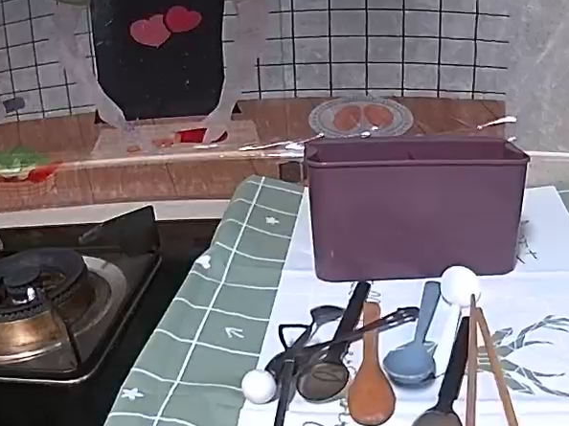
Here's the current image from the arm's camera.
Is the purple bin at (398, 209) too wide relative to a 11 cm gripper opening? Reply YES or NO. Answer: YES.
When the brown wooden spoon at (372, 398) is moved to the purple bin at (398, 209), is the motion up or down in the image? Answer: Up.
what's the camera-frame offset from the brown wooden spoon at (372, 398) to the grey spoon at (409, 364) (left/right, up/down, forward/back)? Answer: 3 cm right, 2 cm up, 3 cm forward.
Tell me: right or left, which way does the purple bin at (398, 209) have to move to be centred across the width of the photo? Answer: Left.
